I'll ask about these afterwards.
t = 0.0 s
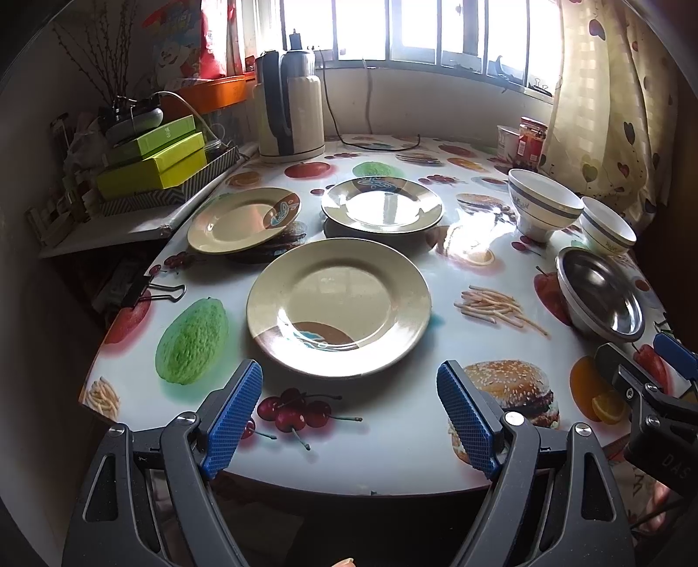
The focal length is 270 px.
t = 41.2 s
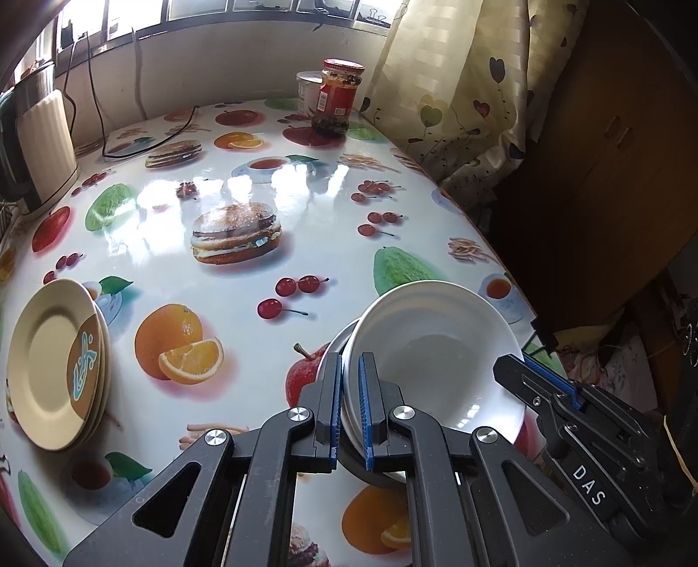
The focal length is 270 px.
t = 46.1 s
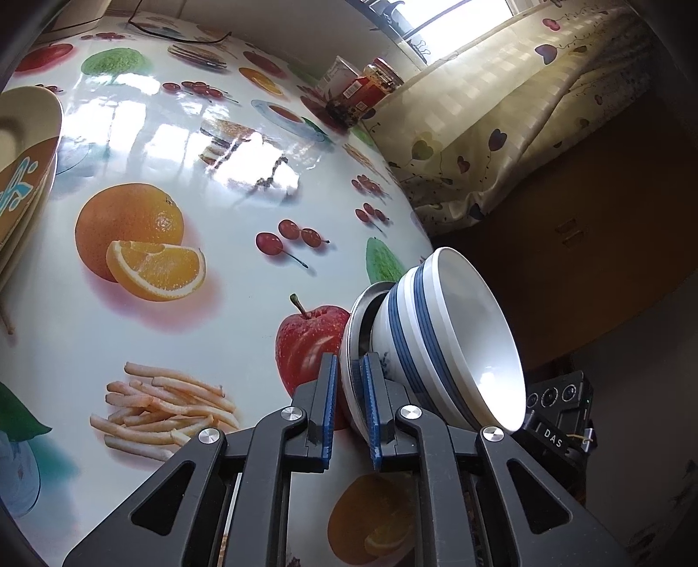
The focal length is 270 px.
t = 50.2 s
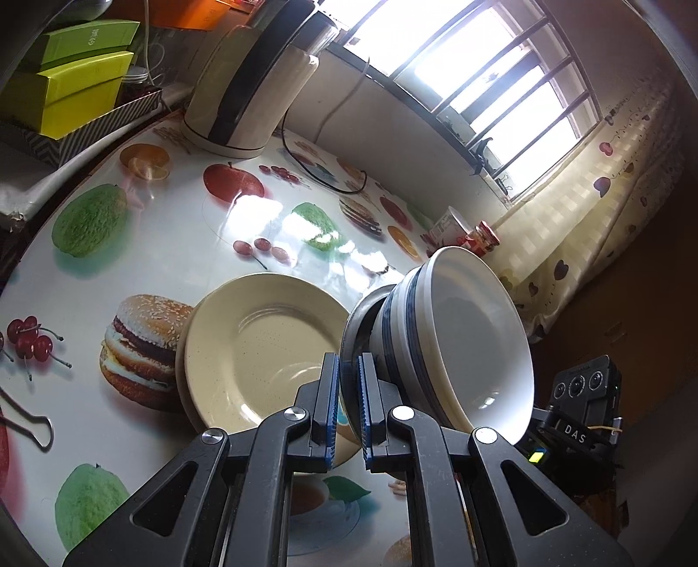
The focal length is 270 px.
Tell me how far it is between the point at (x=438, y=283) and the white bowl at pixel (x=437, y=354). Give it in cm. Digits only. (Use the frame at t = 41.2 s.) 4.3
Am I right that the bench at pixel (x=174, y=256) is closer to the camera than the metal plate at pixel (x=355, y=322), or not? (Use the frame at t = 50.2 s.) no
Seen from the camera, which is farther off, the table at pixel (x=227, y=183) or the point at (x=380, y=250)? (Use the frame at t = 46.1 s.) point at (x=380, y=250)
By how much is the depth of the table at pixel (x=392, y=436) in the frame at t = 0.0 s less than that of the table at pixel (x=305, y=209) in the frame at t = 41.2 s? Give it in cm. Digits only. 13.9
